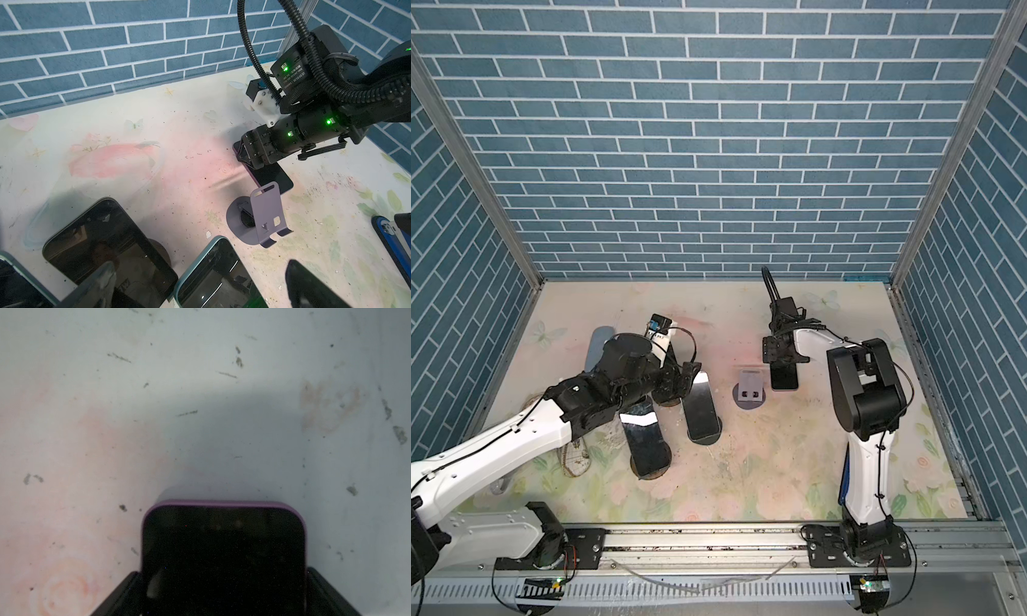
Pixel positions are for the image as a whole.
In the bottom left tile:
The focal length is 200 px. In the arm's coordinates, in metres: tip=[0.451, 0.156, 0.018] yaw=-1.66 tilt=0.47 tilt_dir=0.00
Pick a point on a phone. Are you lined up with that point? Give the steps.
Phone: at (224, 550)
Where the gripper would land: (216, 579)
Offset right in the image ≈ 0.004 m
Offset up in the image ≈ 0.016 m
Image right, in the arm's axes = (cos(yaw), sin(yaw)) = (cos(-1.66), sin(-1.66)) = (-0.089, -0.996)
Image up, in the arm's axes = (-sin(yaw), cos(yaw)) = (0.996, -0.089)
Move = offset right · image right + offset up · image up = 0.004 · (-0.089, -0.996) + 0.016 · (0.996, -0.089) = (0.016, -0.005) m
Goal = tip + move = (0.451, 0.156) + (0.016, -0.005) = (0.467, 0.151) m
Length of the move = √(0.016² + (-0.005)²) = 0.017 m
Lined up (within 0.02 m)? 0.017 < 0.02, so yes
